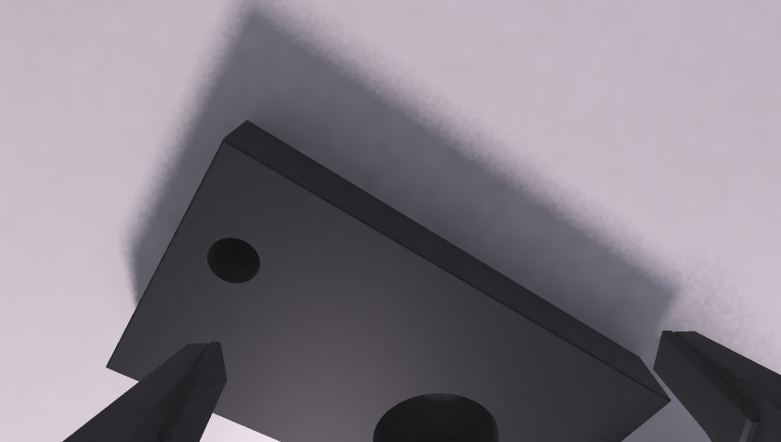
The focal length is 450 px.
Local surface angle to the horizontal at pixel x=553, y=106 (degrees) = 0
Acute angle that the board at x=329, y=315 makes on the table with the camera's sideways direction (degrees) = 33
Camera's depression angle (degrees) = 65
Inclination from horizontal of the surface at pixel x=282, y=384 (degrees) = 0
